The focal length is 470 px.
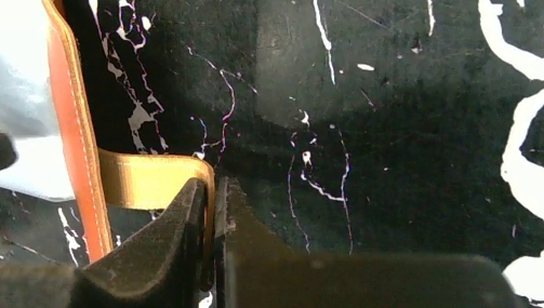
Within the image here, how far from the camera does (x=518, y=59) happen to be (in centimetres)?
11.0

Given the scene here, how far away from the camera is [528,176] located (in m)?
0.121

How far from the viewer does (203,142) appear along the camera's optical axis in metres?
0.172

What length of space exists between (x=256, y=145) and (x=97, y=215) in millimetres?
78

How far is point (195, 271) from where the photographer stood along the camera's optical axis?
4.42 inches

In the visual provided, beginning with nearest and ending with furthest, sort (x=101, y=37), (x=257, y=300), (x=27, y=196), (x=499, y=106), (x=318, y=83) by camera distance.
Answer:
(x=257, y=300) < (x=499, y=106) < (x=318, y=83) < (x=101, y=37) < (x=27, y=196)

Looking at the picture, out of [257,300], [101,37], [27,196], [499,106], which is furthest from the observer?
[27,196]

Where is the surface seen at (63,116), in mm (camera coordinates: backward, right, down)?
(-183, -85, -15)

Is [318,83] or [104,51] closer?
[318,83]

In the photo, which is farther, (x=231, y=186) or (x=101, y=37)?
(x=101, y=37)

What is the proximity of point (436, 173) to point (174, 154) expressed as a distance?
97mm

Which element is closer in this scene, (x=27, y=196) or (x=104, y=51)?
(x=104, y=51)

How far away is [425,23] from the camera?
0.383 feet

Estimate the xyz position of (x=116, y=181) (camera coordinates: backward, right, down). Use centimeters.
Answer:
(-18.5, -6.3, 1.1)

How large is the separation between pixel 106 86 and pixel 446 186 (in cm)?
13.1

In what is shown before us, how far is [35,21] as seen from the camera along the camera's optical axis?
0.559ft

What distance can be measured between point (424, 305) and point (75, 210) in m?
0.236

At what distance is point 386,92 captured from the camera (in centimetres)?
12.9

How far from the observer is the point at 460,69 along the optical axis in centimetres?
11.8

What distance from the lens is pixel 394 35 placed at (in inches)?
4.79

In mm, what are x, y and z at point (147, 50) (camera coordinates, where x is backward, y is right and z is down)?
(-166, -45, -38)

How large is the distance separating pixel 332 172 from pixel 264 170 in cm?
2.5
